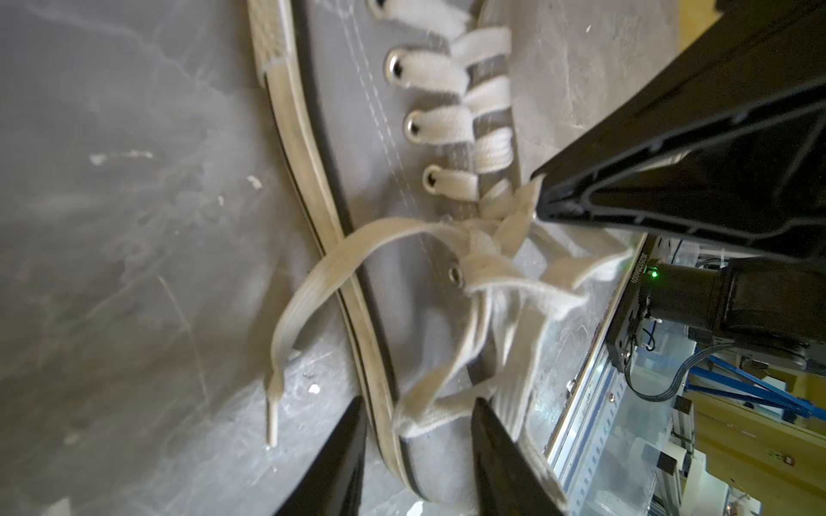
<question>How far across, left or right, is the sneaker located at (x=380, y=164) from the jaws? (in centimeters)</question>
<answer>Approximately 1.1 cm to the left.</answer>
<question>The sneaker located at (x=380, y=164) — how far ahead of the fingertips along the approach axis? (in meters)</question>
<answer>Approx. 0.031 m.</answer>
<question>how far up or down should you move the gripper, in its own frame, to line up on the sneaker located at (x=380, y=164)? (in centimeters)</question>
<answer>You'd move 7.0 cm up.</answer>
